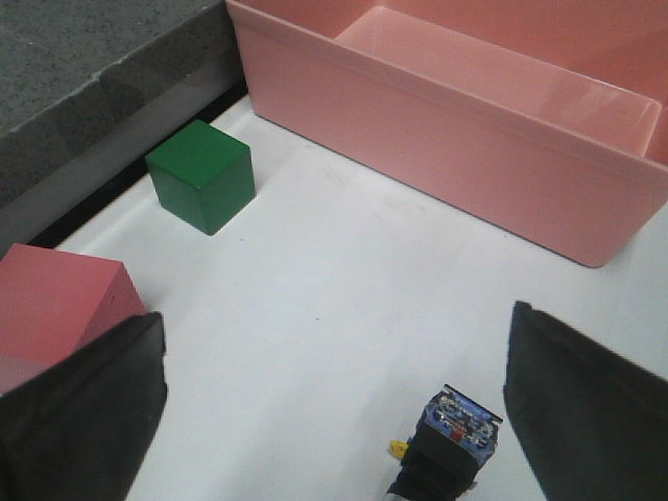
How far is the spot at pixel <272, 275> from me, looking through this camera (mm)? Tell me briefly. About 336 millimetres.
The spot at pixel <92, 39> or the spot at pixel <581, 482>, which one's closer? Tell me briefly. The spot at pixel <581, 482>, it seems.
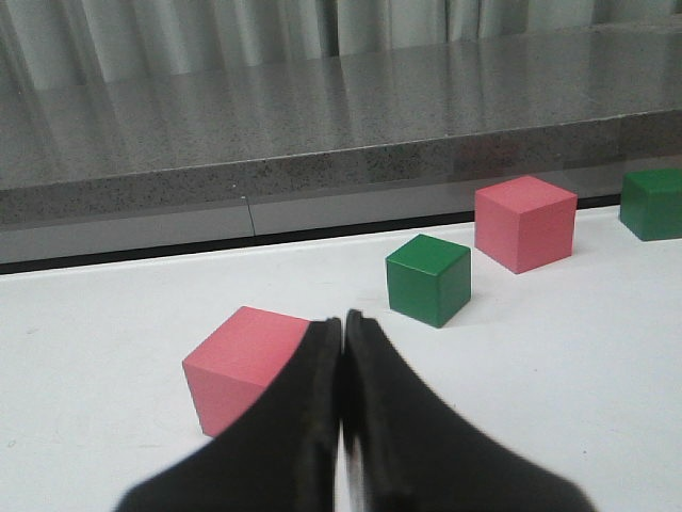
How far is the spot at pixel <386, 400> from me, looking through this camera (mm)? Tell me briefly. About 82 millimetres.
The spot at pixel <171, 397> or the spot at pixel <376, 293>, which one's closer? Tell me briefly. The spot at pixel <171, 397>, it seems.
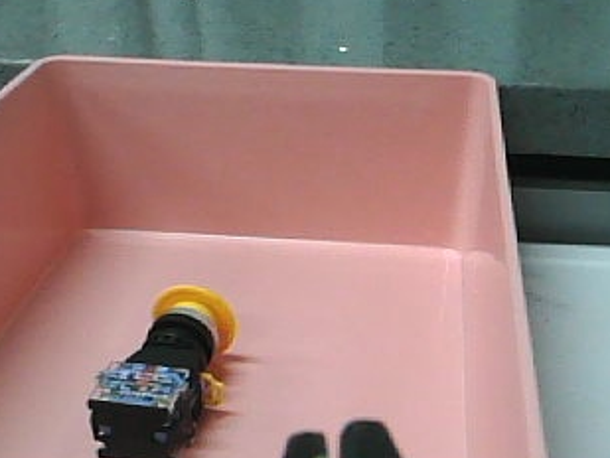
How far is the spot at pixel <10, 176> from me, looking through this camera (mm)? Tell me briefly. About 471 millimetres.
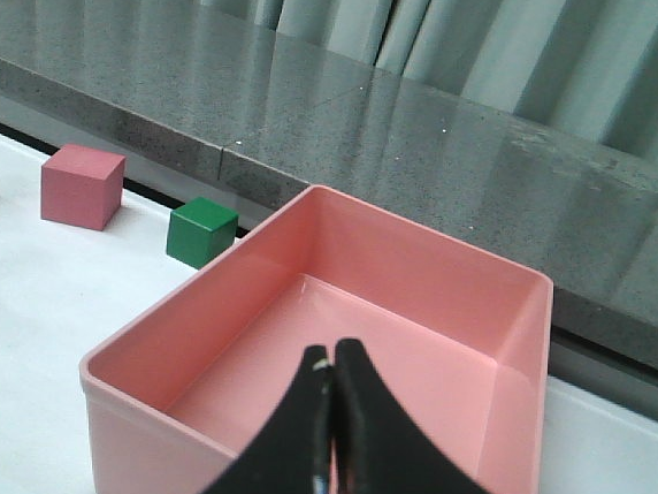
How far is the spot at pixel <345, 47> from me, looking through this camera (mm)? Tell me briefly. About 1165 millimetres.
